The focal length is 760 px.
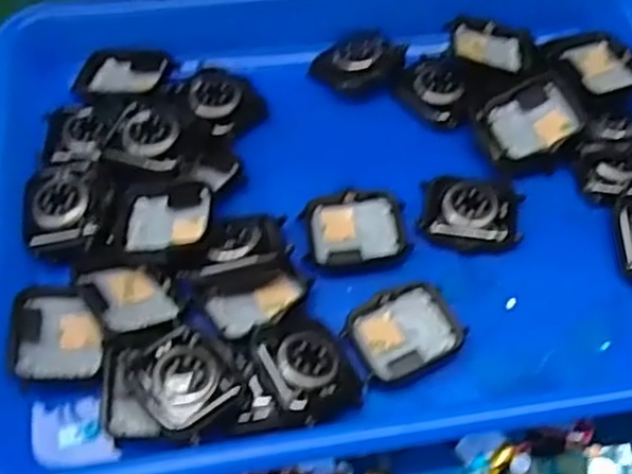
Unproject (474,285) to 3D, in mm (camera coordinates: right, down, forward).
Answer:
(69, 21, 324)

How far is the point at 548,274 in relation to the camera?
1.069ft

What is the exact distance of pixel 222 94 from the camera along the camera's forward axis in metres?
0.372

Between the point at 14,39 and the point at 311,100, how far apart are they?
14.1 cm

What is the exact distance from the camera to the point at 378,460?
0.292 m

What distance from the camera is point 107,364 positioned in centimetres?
29.9

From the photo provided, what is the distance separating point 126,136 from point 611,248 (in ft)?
0.727

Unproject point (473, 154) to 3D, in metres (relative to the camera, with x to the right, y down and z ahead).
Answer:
(0.075, -0.039, 0.357)

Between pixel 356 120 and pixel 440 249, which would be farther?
pixel 356 120

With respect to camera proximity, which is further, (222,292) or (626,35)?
(626,35)

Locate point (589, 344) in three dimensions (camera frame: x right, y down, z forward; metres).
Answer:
(0.115, 0.045, 0.310)

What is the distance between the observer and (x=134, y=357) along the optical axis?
295mm

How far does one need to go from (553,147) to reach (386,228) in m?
0.088

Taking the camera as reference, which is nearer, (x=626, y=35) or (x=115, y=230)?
(x=115, y=230)

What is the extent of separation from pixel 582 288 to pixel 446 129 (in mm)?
102

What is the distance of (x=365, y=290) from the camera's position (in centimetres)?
32.7

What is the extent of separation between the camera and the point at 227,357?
0.291 meters

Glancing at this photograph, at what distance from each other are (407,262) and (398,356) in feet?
0.151

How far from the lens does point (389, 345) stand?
30.9 cm

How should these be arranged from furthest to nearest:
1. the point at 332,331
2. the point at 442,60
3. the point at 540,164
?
the point at 442,60 > the point at 540,164 > the point at 332,331

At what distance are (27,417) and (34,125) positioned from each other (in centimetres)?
14.2

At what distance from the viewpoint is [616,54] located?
1.267ft

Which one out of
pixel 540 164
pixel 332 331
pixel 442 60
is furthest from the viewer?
pixel 442 60
